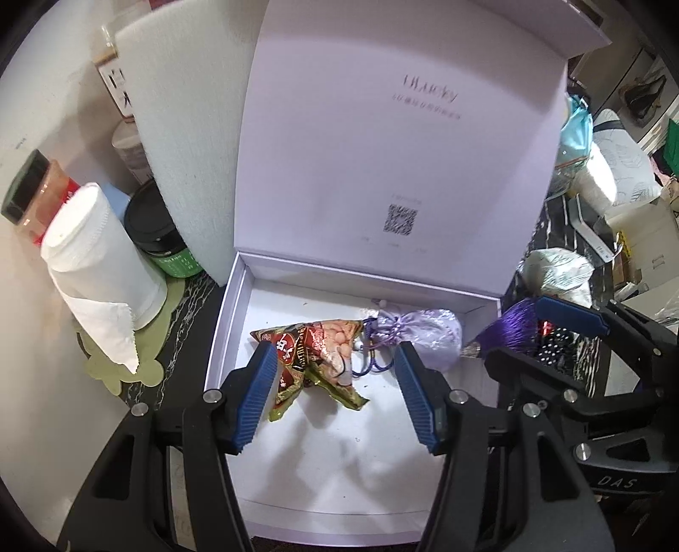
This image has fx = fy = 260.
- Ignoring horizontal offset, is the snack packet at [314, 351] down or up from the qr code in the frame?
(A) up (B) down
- B
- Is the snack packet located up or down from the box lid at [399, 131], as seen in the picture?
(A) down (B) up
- A
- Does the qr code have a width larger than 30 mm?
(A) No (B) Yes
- A
